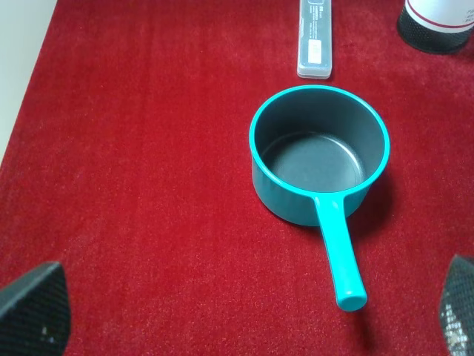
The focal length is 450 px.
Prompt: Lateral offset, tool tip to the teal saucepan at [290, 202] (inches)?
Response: Estimate: 1.5 in to the right.

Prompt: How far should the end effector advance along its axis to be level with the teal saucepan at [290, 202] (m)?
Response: I'd say 0.217 m.

